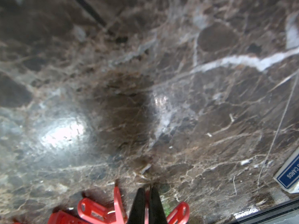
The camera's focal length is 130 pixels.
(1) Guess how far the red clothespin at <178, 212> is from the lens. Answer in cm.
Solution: The red clothespin at <178, 212> sits about 10.2 centimetres away.
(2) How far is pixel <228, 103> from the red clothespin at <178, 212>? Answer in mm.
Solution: About 83 millimetres apart.
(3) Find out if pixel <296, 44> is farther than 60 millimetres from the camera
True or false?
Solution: true
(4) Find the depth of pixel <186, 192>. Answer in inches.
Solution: Depth: 5.1 inches.
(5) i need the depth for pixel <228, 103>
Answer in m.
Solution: 0.088 metres from the camera.
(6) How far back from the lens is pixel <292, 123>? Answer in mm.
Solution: 112 millimetres or so.
